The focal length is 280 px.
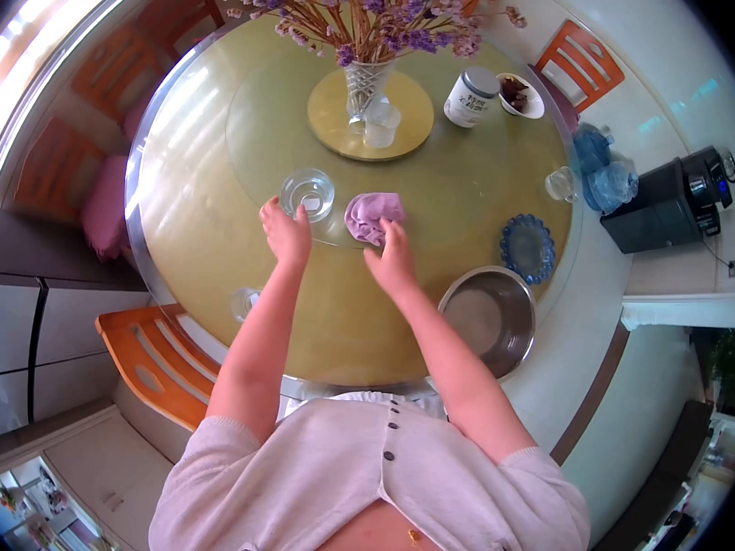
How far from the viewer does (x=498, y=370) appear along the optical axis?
0.560 m

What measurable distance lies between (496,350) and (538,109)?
2.354 feet

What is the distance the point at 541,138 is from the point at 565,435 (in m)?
1.832

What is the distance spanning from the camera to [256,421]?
0.275m

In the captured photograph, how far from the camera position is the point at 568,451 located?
4.206 feet

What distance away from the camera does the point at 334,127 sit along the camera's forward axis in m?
0.616

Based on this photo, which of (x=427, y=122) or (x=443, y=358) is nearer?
(x=443, y=358)

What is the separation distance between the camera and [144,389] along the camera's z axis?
1.470 ft

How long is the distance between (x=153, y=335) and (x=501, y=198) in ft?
3.369

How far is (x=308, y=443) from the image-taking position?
0.249 meters

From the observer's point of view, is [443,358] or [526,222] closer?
[443,358]

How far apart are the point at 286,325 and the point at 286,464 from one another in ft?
0.685

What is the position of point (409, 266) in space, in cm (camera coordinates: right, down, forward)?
(7.2, -1.6, 48.3)

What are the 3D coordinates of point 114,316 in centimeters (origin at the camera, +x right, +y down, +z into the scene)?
(-71.1, 11.6, 55.4)

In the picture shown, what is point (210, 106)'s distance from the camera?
152.9cm

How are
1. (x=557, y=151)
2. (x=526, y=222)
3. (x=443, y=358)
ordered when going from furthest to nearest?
1. (x=557, y=151)
2. (x=526, y=222)
3. (x=443, y=358)

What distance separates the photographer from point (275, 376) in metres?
0.343

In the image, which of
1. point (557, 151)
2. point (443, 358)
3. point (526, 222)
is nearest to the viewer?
point (443, 358)

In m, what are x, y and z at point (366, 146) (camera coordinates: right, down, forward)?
(0.001, -0.318, 0.646)

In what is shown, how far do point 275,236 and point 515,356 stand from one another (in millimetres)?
552

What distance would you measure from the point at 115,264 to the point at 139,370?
878 millimetres

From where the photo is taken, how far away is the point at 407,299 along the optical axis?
435mm
